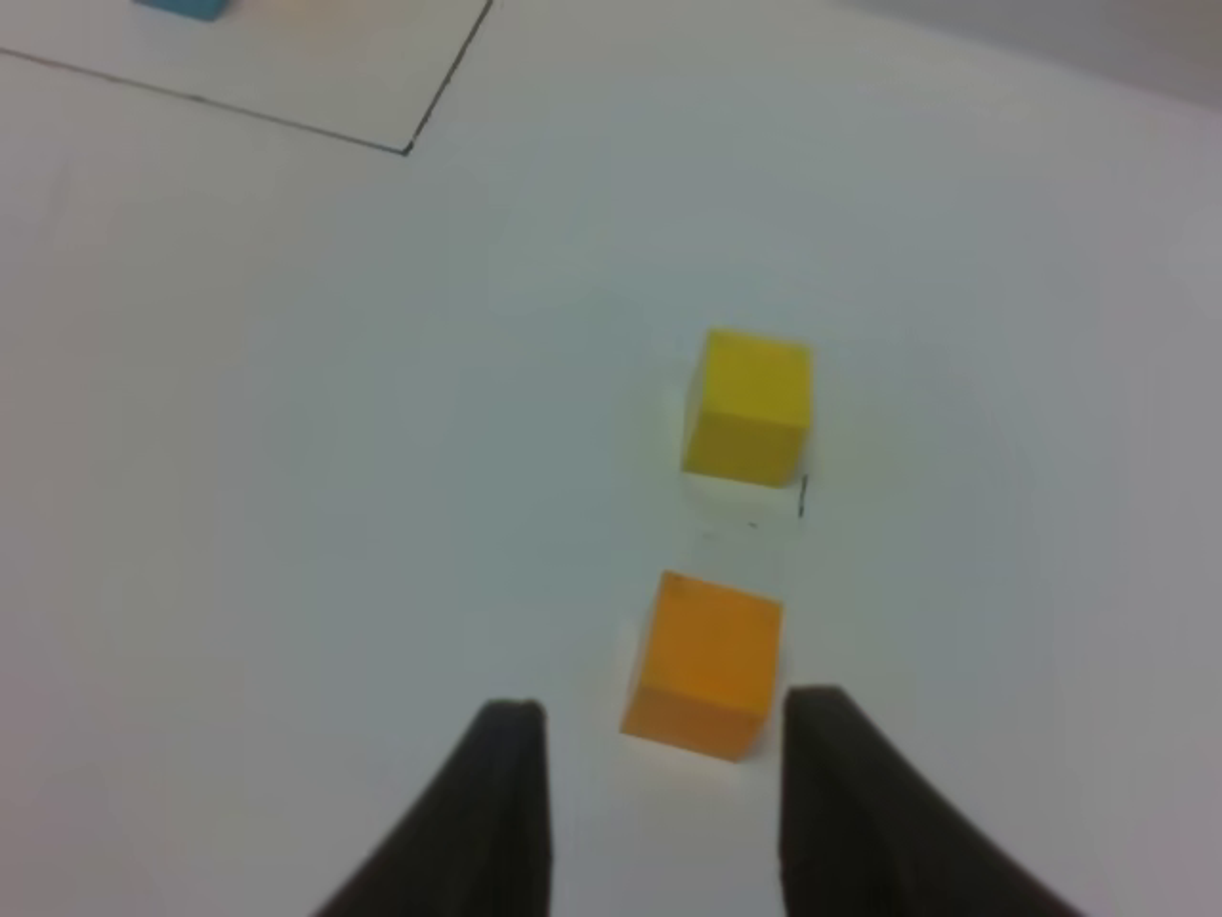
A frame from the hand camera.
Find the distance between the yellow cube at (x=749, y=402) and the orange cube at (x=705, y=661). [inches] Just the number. 4.2
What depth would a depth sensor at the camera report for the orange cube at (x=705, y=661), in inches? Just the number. 14.0
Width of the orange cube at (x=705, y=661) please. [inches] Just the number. 1.6
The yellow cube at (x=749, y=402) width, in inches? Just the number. 1.7
